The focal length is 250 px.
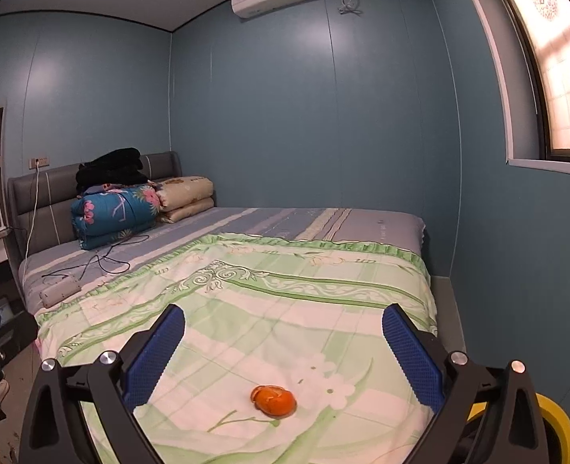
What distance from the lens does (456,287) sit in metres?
1.29

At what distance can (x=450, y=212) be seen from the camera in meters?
1.42

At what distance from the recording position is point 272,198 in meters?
2.04

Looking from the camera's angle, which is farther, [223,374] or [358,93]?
[358,93]

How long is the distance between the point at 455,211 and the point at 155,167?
2.66 metres

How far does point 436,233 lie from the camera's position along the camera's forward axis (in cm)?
150.3

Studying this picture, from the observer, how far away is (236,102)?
1.93 m

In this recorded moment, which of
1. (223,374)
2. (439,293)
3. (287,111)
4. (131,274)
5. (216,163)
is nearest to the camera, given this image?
(223,374)

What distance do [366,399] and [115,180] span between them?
1.81 metres

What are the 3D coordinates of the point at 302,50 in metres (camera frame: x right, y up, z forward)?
(0.136, 1.430, 1.549)

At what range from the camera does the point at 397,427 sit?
0.23m

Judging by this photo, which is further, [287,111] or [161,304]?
[287,111]

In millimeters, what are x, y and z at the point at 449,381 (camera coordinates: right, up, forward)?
(56, -50, 58)

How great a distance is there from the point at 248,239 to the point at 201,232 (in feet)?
1.45

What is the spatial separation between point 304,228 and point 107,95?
7.287 feet

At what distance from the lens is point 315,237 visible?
3.889 feet

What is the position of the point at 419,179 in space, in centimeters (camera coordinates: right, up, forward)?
(91.6, 35.7, 146.8)

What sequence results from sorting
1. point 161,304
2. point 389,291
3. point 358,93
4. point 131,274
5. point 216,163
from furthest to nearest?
point 216,163, point 358,93, point 131,274, point 161,304, point 389,291

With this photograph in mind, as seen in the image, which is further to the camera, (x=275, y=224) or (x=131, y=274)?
(x=275, y=224)

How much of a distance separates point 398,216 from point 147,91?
2.67m

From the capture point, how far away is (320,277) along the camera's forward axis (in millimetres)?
678

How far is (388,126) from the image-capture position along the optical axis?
4.810ft

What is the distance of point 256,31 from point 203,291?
7.186ft
